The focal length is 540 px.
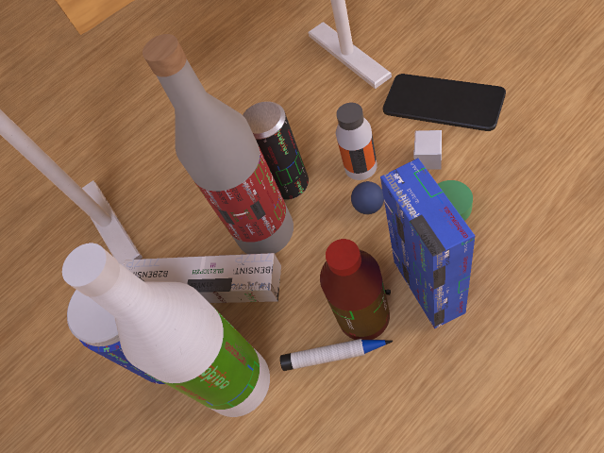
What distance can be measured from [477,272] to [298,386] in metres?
0.23

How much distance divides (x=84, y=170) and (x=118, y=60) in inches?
8.88

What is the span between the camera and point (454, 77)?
73.6 cm

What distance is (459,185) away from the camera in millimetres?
628

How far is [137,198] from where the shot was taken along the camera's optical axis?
753 mm

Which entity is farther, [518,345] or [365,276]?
[518,345]

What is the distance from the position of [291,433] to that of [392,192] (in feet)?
0.90

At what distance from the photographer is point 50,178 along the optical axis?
0.63m

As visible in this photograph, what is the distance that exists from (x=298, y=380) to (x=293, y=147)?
0.861 ft

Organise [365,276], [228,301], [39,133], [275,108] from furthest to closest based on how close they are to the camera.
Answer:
[39,133] > [228,301] > [275,108] > [365,276]

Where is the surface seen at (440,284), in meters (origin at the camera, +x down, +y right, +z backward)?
(0.051, 0.123, -0.478)

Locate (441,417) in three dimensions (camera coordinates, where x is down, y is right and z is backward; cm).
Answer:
(18.8, 13.7, -53.0)

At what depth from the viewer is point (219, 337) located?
0.45 metres

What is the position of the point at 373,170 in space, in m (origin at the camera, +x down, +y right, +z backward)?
(-0.071, 0.090, -0.681)

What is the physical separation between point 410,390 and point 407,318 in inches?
3.01

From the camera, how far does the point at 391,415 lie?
0.54 m

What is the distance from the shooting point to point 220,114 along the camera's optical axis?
487mm

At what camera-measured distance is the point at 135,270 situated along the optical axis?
0.65 metres

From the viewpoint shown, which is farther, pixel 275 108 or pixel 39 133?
pixel 39 133

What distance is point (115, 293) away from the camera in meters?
0.35

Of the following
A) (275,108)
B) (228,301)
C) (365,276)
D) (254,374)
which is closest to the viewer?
(365,276)

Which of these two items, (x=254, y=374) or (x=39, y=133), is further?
(x=39, y=133)

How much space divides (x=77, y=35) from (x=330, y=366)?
76.9 cm
